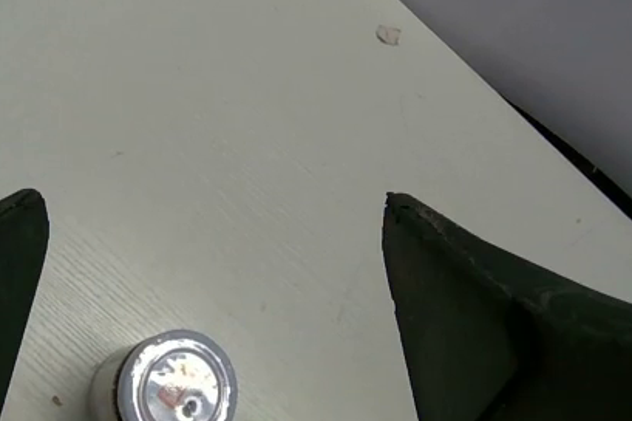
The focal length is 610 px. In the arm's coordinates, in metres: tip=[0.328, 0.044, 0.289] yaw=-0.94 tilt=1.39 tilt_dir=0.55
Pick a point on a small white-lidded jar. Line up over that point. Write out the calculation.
Small white-lidded jar: pixel (164, 393)
Spot straight below the gripper: (42, 353)
Error right in the image ≈ 0.049 m
Error up in the image ≈ -0.028 m
Image right, in the arm's axes = (cos(yaw), sin(yaw)) = (cos(-0.94), sin(-0.94)) = (0.590, -0.808)
Image up, in the arm's axes = (-sin(yaw), cos(yaw)) = (0.808, 0.590)
Move = error right × image right + error up × image up = 0.049 × (0.590, -0.808) + (-0.028) × (0.808, 0.590) = (0.006, -0.056) m
Target = tip + move = (0.328, 0.044) + (0.006, -0.056) = (0.334, -0.012) m
Distance to move = √(0.006² + (-0.056)²) = 0.056 m
Lined up already (within 0.02 m)? 0.056 ≥ 0.02, so no
